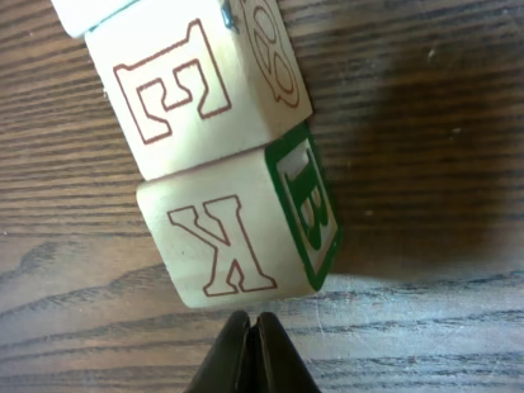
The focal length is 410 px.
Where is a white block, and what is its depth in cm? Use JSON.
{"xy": [194, 53], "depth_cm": 7.1}
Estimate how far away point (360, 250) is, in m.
0.10
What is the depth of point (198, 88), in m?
0.07
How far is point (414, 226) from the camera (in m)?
0.10
